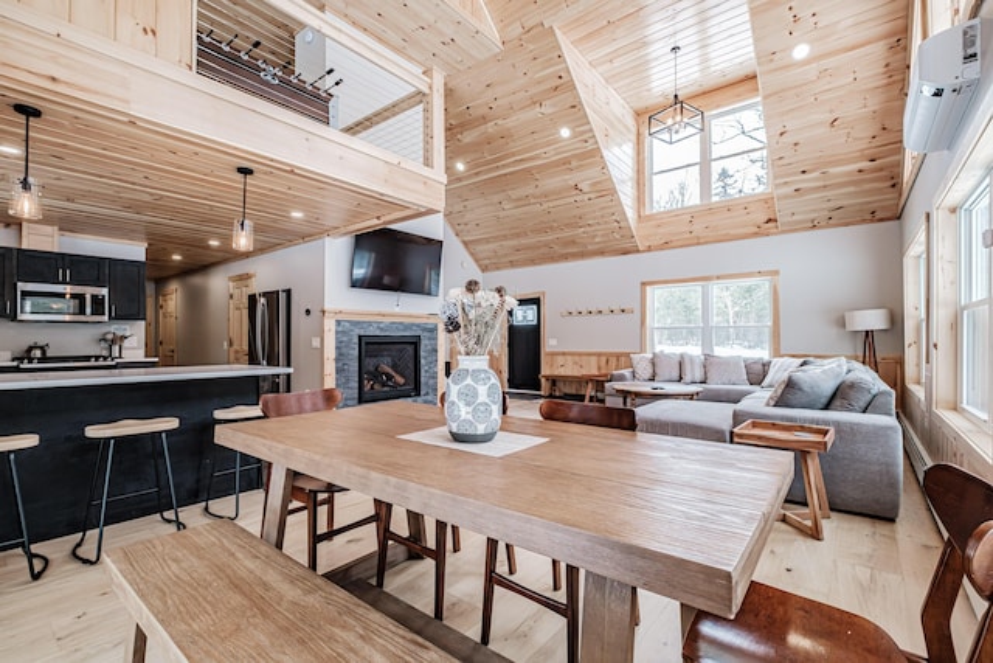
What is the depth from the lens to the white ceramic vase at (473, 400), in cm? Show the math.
Edges: (473, 356), (473, 443)
Real size parallel to the image plane ~ 29.0 cm
Apparent size = 443 - 356 = 87 px
Focal length ~ 460 px
Distance = focal length * real size / apparent size = 460 * 29.0 / 87 = 153.3 cm
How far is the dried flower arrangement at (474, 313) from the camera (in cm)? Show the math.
Edges: (476, 279), (476, 356)
Real size parallel to the image plane ~ 26.7 cm
Apparent size = 356 - 279 = 77 px
Distance = focal length * real size / apparent size = 460 * 26.7 / 77 = 159.5 cm
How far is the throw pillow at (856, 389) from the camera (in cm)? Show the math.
Edges: (867, 374), (844, 412)
Real size parallel to the image plane ~ 30.7 cm
Apparent size = sqrt((867 - 844)**2 + (412 - 374)**2) = 44 px
Distance = focal length * real size / apparent size = 460 * 30.7 / 44 = 321.0 cm
